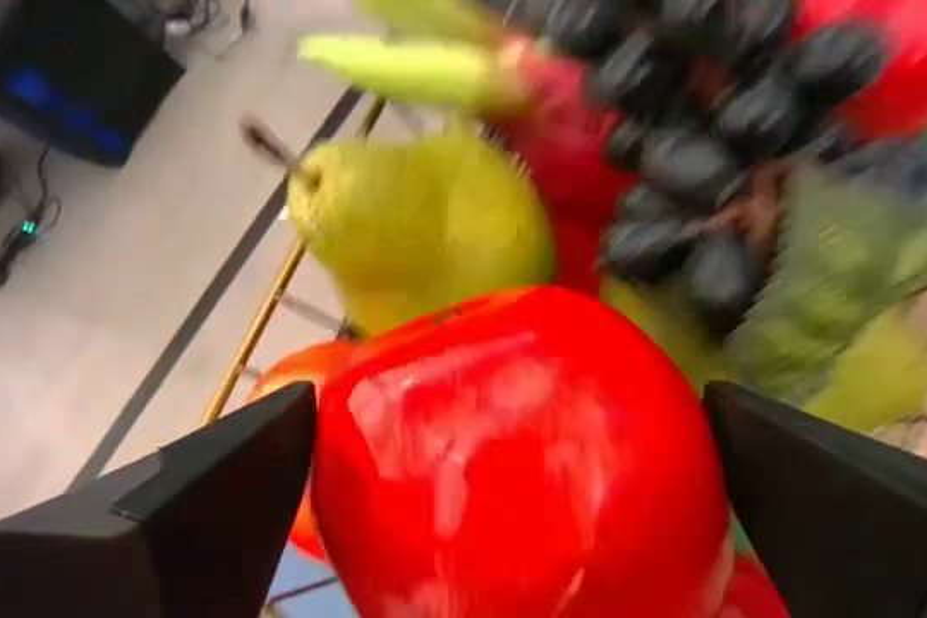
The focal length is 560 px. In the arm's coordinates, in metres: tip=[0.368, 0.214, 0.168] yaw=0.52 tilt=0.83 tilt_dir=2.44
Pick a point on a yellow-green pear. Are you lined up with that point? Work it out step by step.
Yellow-green pear: at (411, 218)
Going straight down, the gripper lands at: (517, 411)
Gap right in the image ≈ -0.025 m
Gap up in the image ≈ 0.051 m
Image right, in the arm's axes = (cos(yaw), sin(yaw)) = (cos(0.52), sin(0.52)) = (0.868, 0.497)
Image up, in the arm's axes = (-sin(yaw), cos(yaw)) = (-0.497, 0.868)
Move = gap right * image right + gap up * image up = -0.025 * (0.868, 0.497) + 0.051 * (-0.497, 0.868) = (-0.047, 0.032) m
Target = tip + move = (0.368, 0.214) + (-0.047, 0.032) = (0.321, 0.246) m
Length of the move = sqrt((-0.047)^2 + 0.032^2) = 0.057 m
Lined up (within 0.02 m)? 0.057 >= 0.02, so no
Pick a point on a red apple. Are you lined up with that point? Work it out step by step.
Red apple: at (524, 455)
Going straight down, the gripper lands at: (517, 411)
Gap right in the image ≈ 0.008 m
Gap up in the image ≈ -0.013 m
Image right, in the arm's axes = (cos(yaw), sin(yaw)) = (cos(0.52), sin(0.52)) = (0.868, 0.497)
Image up, in the arm's axes = (-sin(yaw), cos(yaw)) = (-0.497, 0.868)
Move = gap right * image right + gap up * image up = 0.008 * (0.868, 0.497) + (-0.013) * (-0.497, 0.868) = (0.013, -0.007) m
Target = tip + move = (0.368, 0.214) + (0.013, -0.007) = (0.381, 0.207) m
Length of the move = sqrt(0.013^2 + (-0.007)^2) = 0.015 m
Lined up (within 0.02 m)? 0.015 < 0.02, so yes
